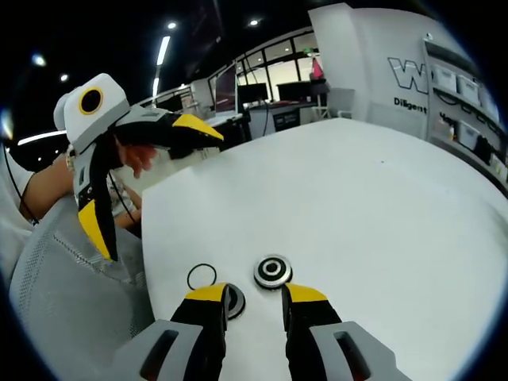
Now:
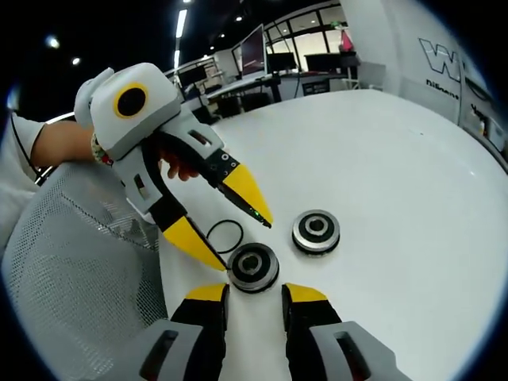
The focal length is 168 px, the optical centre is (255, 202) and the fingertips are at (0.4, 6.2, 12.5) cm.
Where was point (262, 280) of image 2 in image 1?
[232, 310]
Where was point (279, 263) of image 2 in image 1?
[245, 298]
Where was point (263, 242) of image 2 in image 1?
[232, 282]
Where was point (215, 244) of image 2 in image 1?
[193, 285]
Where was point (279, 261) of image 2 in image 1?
[246, 295]
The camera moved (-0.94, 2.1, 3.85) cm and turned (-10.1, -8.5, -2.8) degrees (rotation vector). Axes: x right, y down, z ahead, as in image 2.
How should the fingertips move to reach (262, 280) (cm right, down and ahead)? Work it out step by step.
In image 1: (232, 310)
Lens distortion: too large to triangulate
Depth ≈ 11.7 cm
Right of the camera ≈ 0.5 cm
Down from the camera ≈ 5.9 cm
From the fingertips = (right, down, depth) - fingertips = (0.5, 5.9, 11.7) - (0.4, 6.2, 12.5) = (0.1, -0.3, -0.8) cm
Would closing now pinch that exact spot? yes
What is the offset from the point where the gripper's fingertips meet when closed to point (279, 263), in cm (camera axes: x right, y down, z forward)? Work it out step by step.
In image 1: (245, 298)
Lens distortion: too large to triangulate
Depth ≈ 14.0 cm
Right of the camera ≈ 2.0 cm
Down from the camera ≈ 5.4 cm
From the fingertips = (right, down, depth) - fingertips = (2.0, 5.4, 14.0) - (0.4, 6.2, 12.5) = (1.6, -0.8, 1.5) cm
Would closing now pinch that exact spot? maybe
